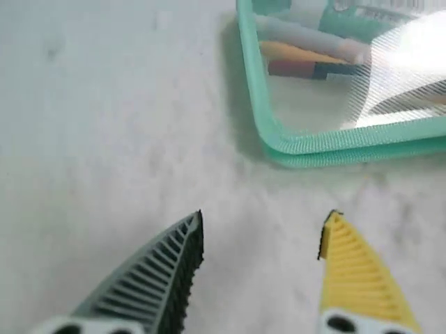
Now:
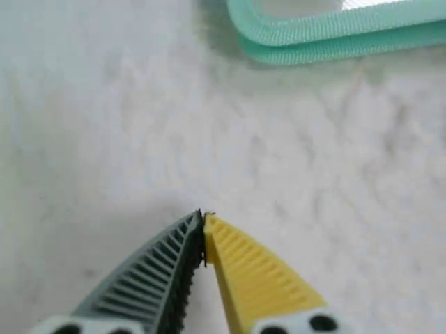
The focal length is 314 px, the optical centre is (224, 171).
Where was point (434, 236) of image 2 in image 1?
out of view
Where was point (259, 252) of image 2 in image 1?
moved
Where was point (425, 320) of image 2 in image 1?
out of view
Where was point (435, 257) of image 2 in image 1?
out of view
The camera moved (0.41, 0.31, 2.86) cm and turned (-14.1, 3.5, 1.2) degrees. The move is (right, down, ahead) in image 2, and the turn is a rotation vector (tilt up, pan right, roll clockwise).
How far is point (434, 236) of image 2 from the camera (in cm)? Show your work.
In image 1: out of view, so can't triangulate
Depth ≈ 14.7 cm
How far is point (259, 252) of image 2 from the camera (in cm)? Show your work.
In image 1: it moved, so can't triangulate
Depth ≈ 10.9 cm
